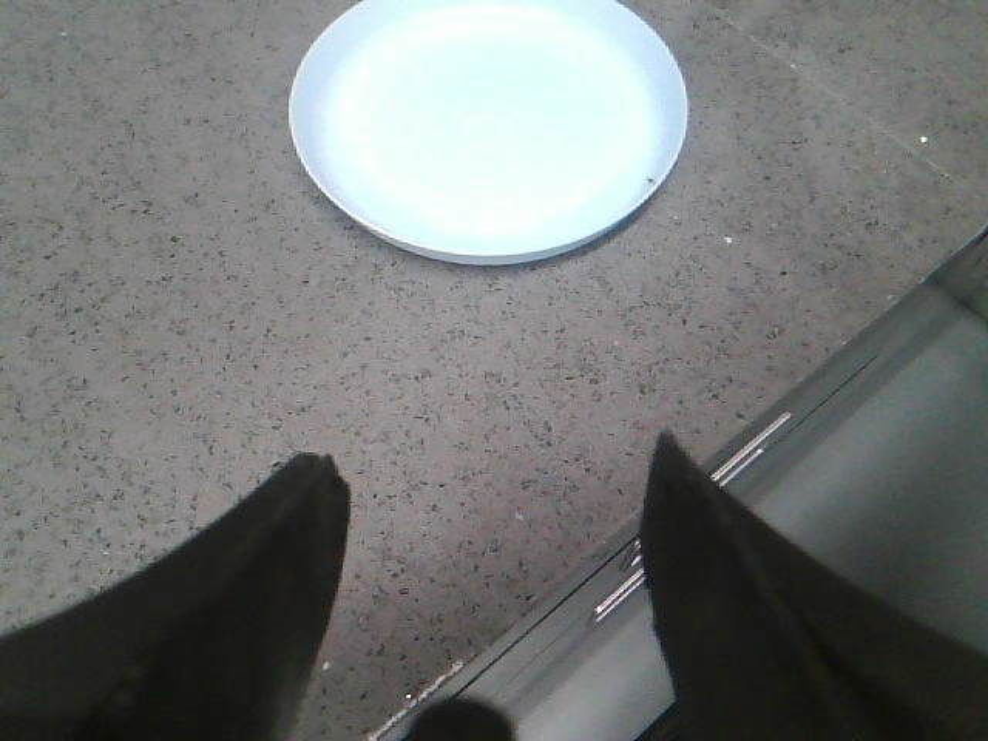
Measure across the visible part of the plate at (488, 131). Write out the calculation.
True size ≈ 18.0 cm
Opposite edges: (292, 131), (684, 131)
Size in pixels = 684 − 292 = 392 px
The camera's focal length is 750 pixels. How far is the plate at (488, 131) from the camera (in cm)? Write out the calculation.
Depth = focal length × true size ÷ size in pixels = 750 × 18.0 ÷ 392 = 34.4 cm
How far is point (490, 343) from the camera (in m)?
0.312
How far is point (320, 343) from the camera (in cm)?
31.2
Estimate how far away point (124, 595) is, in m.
0.076
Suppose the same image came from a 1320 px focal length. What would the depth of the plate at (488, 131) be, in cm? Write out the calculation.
Depth = focal length × true size ÷ size in pixels = 1320 × 18.0 ÷ 392 = 60.6 cm
